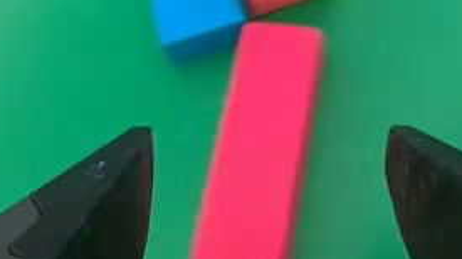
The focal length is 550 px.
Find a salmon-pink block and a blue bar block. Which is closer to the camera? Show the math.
Salmon-pink block: pixel (242, 239), depth ≈ 14.5 cm
Blue bar block: pixel (199, 7), depth ≈ 18.4 cm
Compare the depths: 14.5 < 18.4
Closer to the camera: salmon-pink block
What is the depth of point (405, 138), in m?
0.099
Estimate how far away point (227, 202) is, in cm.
15.0
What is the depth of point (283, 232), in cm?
14.4
